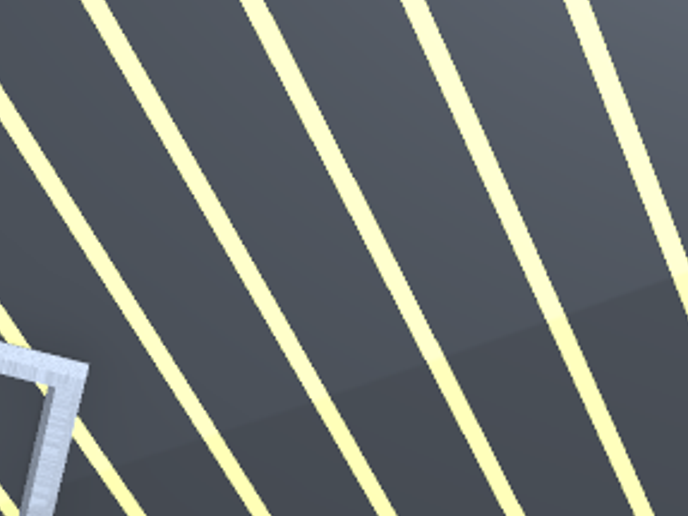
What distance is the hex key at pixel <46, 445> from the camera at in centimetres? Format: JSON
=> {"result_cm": 21.0}
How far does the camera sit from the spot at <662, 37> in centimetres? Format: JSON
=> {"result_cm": 18.7}
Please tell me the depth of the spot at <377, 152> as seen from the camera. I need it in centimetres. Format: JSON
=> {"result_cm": 19.4}
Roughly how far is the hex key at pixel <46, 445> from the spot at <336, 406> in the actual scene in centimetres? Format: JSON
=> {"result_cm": 4.9}
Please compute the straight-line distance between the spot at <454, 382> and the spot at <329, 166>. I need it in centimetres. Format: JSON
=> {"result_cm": 4.3}
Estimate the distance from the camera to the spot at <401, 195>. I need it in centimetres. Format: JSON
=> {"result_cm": 19.7}
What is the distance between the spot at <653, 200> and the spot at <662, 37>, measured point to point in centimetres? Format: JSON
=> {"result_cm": 2.5}
